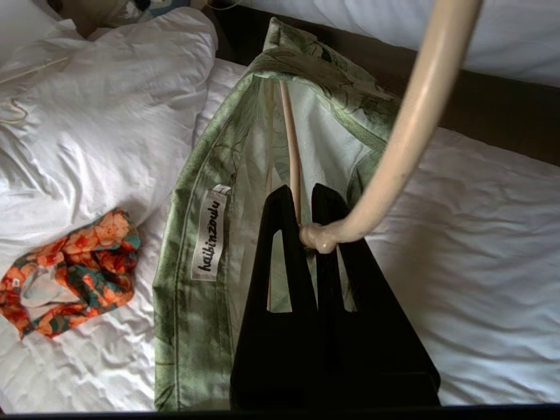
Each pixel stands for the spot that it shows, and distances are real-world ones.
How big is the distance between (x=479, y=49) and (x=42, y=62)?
1.36 metres

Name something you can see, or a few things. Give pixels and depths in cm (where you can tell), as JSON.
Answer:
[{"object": "shirt", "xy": [188, 327]}, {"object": "orange patterned garment", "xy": [66, 280], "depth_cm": 90.1}, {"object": "hanger", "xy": [409, 122]}, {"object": "pillows", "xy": [42, 128], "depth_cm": 89.5}]

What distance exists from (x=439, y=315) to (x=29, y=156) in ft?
3.21

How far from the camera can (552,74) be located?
1160 mm

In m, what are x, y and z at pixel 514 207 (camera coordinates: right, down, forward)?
(0.471, -0.005, 0.769)

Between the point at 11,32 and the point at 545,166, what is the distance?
5.374ft

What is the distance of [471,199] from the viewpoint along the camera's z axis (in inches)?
31.58

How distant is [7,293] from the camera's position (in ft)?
3.29

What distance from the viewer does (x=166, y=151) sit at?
1037 mm

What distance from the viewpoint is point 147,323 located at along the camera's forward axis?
92.4 centimetres

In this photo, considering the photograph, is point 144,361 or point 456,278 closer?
point 456,278

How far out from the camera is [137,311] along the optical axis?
94.9 centimetres

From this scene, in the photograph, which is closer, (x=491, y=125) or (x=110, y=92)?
(x=110, y=92)

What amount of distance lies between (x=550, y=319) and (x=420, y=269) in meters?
0.23

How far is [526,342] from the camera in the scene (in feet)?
2.18

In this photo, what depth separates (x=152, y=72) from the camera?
1.04 metres

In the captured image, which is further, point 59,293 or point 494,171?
point 59,293

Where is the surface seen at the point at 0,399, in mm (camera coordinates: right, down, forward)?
(-737, 498, 956)
